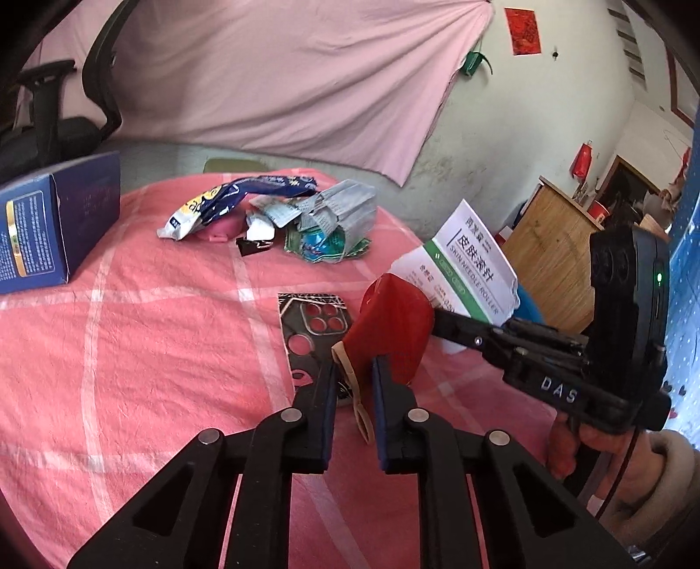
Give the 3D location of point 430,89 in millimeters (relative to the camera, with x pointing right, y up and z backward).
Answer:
(342, 883, -862)

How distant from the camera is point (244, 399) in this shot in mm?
115

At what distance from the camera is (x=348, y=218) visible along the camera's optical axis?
0.676 ft

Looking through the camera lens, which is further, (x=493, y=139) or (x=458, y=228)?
(x=493, y=139)

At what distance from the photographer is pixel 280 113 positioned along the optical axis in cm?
78.0

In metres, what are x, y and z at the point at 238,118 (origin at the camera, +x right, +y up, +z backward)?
(-0.394, 0.621, -0.733)

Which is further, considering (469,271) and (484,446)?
(469,271)

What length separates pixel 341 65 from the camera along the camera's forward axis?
0.71 meters

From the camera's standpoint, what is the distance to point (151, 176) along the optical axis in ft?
2.47

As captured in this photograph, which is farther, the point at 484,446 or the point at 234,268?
the point at 234,268

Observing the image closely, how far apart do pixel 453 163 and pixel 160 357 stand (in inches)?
61.32

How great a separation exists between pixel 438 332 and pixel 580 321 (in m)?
0.72

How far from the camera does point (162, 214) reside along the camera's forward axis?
193mm

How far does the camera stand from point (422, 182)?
1324 mm

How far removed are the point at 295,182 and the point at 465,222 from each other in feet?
0.48

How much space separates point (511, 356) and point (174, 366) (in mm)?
169

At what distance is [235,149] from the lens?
837 mm
